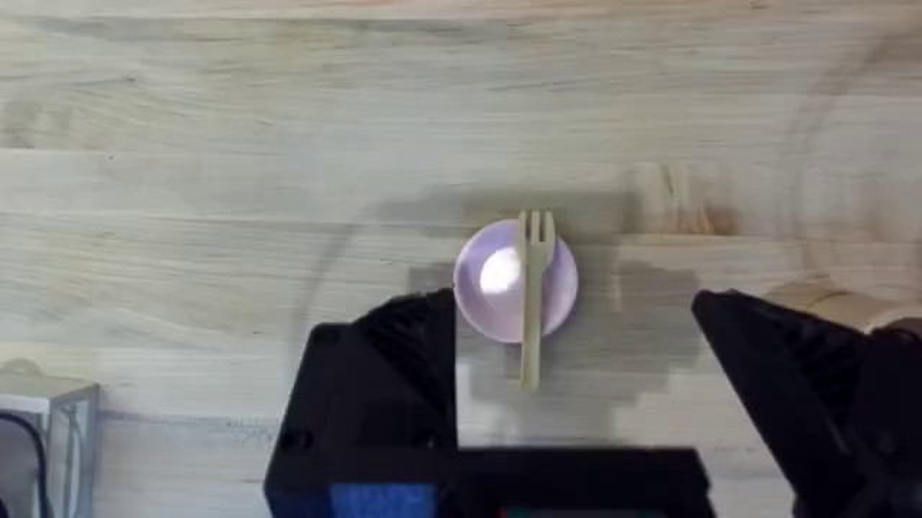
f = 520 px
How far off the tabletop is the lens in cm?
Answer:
35.0 centimeters.
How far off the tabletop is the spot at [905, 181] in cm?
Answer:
0.0 centimeters.
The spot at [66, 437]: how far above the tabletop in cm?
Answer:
1.5 centimeters.
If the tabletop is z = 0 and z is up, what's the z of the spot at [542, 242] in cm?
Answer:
1.7 centimeters.
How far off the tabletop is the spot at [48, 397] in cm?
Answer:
2.9 centimeters.
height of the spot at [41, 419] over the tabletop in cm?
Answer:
2.6 centimeters.
